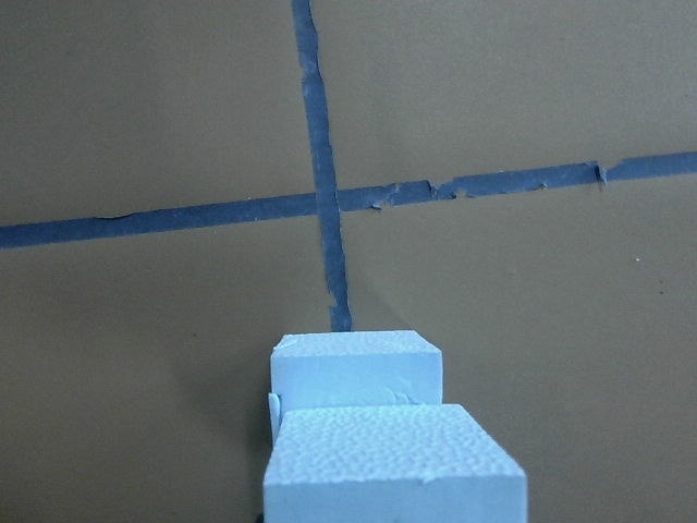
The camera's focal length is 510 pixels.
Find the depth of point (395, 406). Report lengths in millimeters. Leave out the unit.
166

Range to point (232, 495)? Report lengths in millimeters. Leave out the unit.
227

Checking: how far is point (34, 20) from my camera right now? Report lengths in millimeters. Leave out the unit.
221

